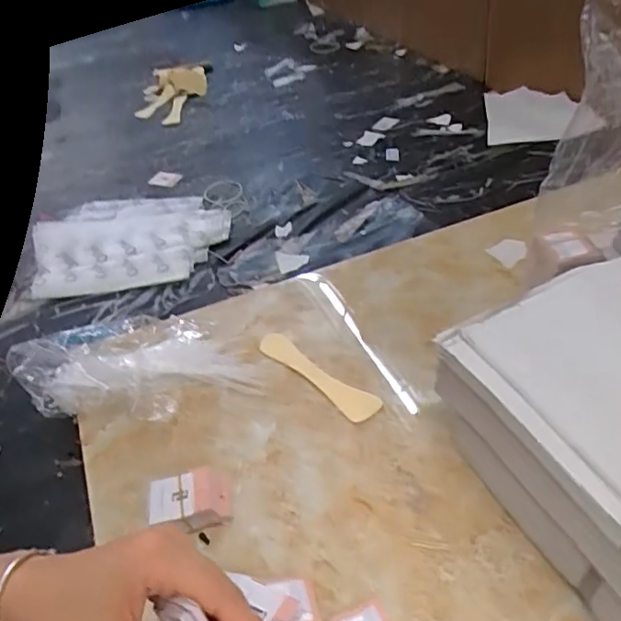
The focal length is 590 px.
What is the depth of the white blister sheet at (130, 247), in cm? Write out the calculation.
Endpoints: (34, 254), (229, 236)
Physical size ~ 27.7 cm
Size in the image = sqrt((229 - 34)**2 + (254 - 236)**2) = 196 px
Distance from the camera = focal length * physical size / size in the image = 590 * 27.7 / 196 = 83.4 cm
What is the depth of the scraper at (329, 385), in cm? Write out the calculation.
Endpoints: (260, 341), (374, 415)
Physical size ~ 13.5 cm
Size in the image = sqrt((374 - 260)**2 + (415 - 341)**2) = 136 px
Distance from the camera = focal length * physical size / size in the image = 590 * 13.5 / 136 = 58.6 cm
